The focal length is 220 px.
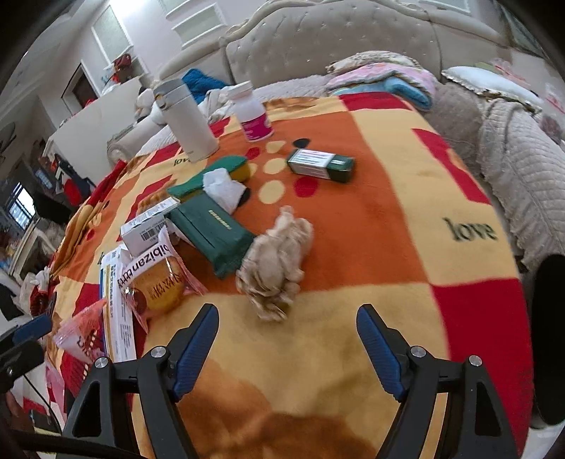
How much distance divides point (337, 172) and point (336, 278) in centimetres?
10.7

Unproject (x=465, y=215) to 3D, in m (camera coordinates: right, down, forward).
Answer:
(0.165, -0.032, 0.146)

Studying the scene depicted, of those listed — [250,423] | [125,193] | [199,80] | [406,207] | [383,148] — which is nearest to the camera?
[250,423]

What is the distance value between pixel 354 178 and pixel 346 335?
15.3 cm

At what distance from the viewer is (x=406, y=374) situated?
6.2cm

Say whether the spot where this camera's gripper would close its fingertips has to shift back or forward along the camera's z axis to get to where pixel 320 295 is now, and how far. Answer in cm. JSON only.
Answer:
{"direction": "forward", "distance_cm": 2.0}

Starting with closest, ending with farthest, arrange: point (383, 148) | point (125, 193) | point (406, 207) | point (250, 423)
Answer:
point (250, 423)
point (406, 207)
point (383, 148)
point (125, 193)

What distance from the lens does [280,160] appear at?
27.1cm

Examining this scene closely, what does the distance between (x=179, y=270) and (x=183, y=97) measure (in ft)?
0.981

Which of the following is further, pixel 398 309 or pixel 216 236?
pixel 216 236

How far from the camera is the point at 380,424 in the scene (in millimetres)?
87

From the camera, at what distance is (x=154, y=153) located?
1.810ft

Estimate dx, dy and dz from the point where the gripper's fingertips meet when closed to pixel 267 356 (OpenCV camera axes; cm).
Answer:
(-1.3, 3.5, 0.6)

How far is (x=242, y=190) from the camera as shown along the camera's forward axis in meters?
0.231

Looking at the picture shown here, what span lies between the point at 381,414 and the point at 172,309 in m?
0.191

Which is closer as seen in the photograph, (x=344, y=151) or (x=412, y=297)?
(x=412, y=297)

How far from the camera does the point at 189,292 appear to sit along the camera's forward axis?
18.5 cm

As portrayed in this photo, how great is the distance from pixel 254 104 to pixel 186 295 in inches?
11.68

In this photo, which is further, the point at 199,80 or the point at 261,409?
the point at 199,80

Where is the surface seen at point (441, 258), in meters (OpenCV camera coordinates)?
(0.119, 0.006, 0.134)

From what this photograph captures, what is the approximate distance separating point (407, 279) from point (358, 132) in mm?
231

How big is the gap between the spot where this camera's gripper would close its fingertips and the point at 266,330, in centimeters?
3.0

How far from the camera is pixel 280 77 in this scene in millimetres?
1113

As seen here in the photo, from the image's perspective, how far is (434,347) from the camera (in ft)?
0.331

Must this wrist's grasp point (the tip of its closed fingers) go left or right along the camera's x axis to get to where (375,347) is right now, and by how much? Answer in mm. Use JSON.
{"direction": "right", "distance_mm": 40}

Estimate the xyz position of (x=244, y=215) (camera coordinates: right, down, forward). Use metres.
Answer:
(-0.042, -0.037, 0.226)

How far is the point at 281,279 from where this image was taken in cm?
13.7
